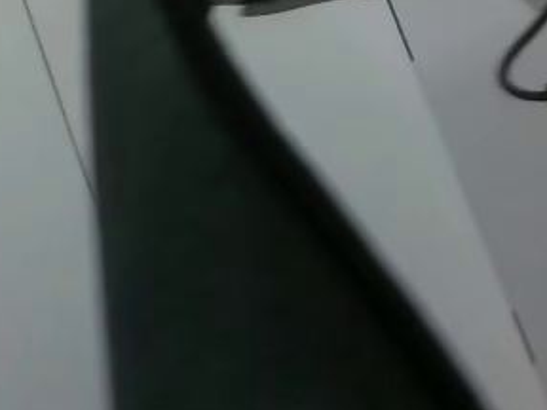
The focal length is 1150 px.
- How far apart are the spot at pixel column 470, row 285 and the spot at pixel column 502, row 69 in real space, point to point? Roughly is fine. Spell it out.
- one hundred sixty millimetres
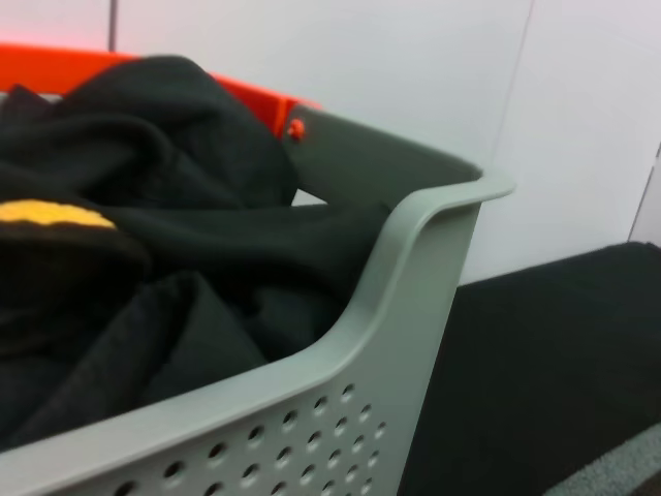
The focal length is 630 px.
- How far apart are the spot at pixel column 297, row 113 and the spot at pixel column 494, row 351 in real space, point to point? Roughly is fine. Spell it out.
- two hundred ninety-six millimetres
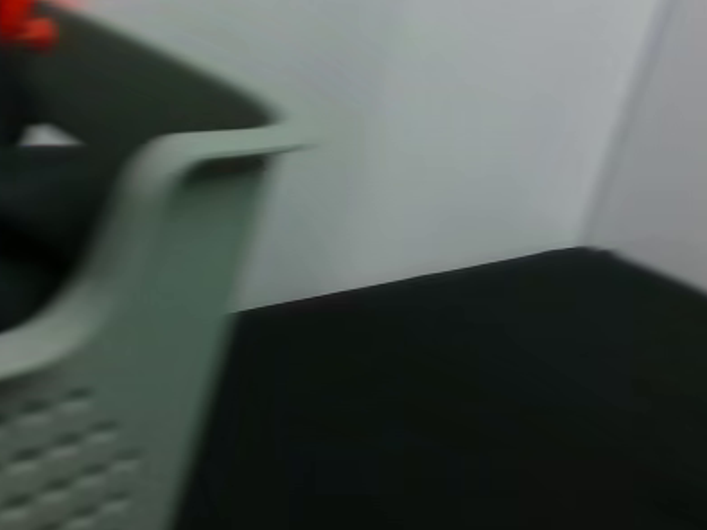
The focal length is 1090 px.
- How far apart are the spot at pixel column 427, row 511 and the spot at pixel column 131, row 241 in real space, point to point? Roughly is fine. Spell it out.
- three hundred twenty-two millimetres
